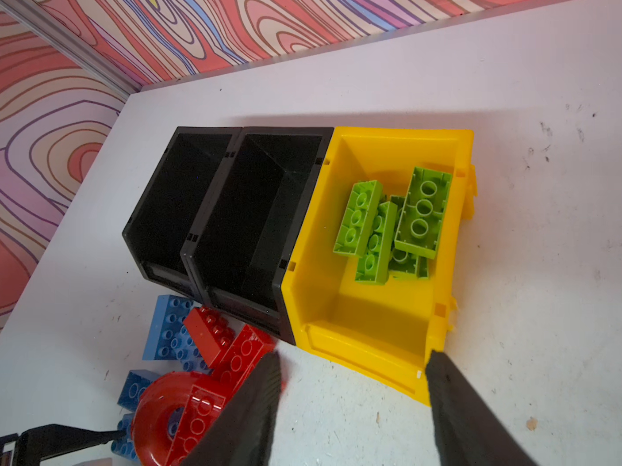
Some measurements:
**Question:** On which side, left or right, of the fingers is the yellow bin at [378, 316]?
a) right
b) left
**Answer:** a

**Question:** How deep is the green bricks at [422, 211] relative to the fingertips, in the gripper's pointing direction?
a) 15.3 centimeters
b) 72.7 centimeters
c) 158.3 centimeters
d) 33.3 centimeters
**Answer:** a

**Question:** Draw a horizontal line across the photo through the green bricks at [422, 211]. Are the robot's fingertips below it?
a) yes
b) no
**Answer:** a

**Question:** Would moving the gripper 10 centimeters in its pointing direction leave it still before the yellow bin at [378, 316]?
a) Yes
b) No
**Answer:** a

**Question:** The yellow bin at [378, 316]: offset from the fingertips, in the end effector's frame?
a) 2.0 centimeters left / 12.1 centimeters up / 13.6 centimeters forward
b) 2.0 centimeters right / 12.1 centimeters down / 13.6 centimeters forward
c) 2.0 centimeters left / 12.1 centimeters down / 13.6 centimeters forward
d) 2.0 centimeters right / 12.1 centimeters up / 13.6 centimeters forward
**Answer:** b

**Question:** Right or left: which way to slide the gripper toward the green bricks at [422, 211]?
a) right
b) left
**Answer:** a

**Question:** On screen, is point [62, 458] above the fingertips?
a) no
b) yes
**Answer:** a

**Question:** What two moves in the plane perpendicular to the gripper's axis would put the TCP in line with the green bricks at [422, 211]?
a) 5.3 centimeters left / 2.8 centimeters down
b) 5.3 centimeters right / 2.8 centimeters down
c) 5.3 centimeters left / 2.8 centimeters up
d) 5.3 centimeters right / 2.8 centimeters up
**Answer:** b

